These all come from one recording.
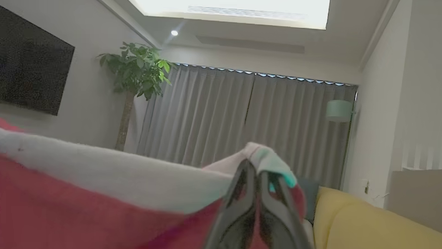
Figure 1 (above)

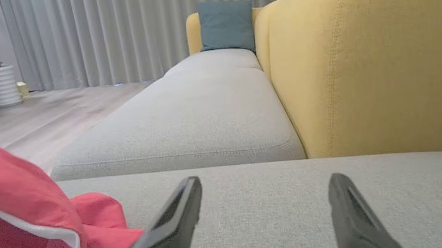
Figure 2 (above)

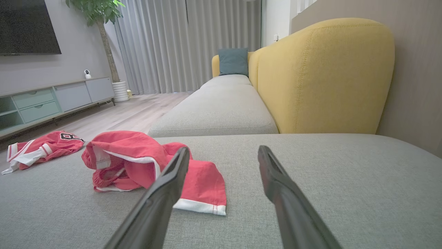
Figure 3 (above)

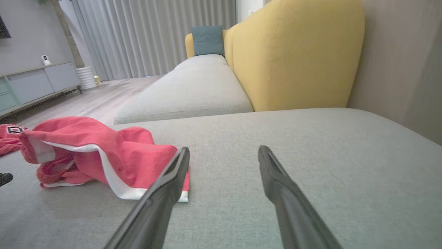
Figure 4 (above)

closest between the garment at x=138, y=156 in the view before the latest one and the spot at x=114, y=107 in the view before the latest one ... the garment at x=138, y=156 in the view before the latest one
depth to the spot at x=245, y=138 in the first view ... 3.83 m
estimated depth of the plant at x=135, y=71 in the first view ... 3.48 m
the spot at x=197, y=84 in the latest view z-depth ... 0.82 m
